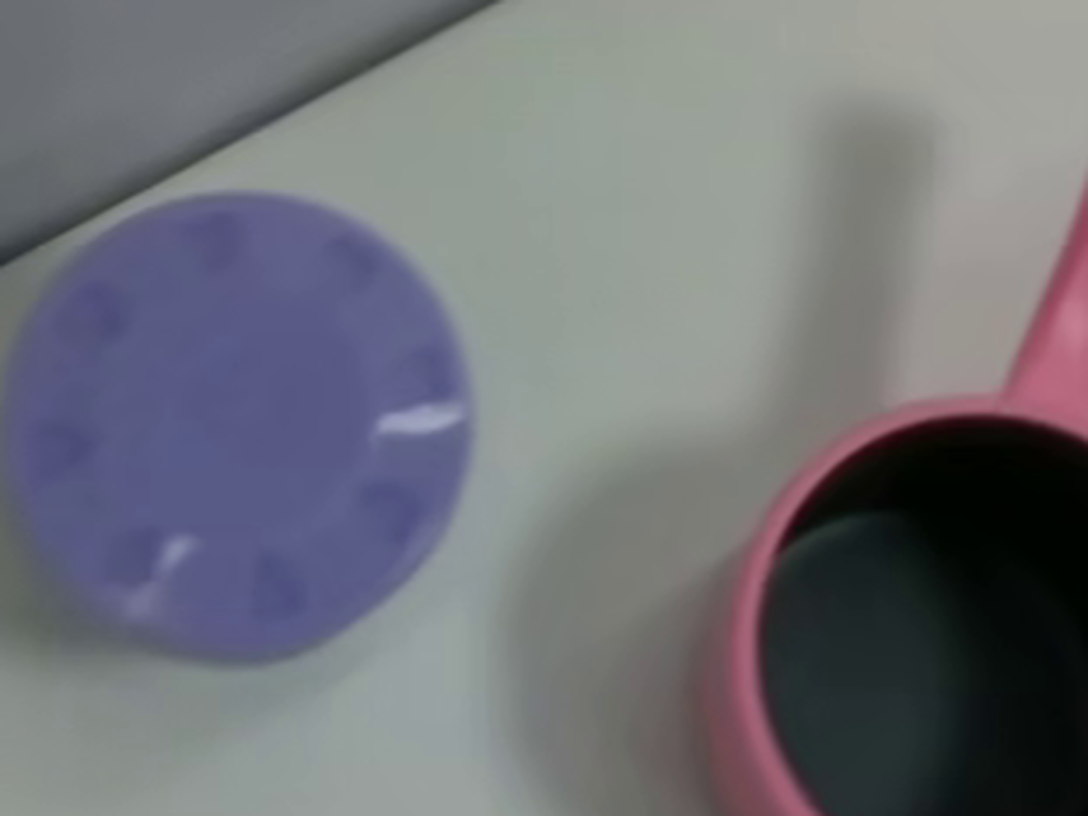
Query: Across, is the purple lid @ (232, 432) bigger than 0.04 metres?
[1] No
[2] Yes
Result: 2
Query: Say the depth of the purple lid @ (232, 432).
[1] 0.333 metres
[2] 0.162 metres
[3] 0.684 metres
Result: 1
